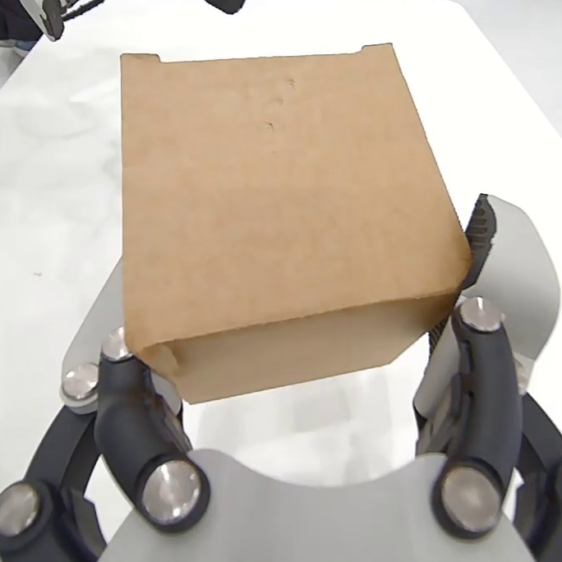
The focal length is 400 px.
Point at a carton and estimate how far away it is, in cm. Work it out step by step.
Pixel: (276, 186)
Opposite edges: (123, 229), (457, 217)
Span in the image = √((457 − 123)² + (229 − 217)²) = 334 px
Physical span ≈ 7.7 cm
Distance from the camera = focal length × physical span ÷ span in the image = 400 × 7.7 ÷ 334 = 9.2 cm
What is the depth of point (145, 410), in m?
0.073
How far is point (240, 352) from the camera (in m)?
0.091
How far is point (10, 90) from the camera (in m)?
0.421
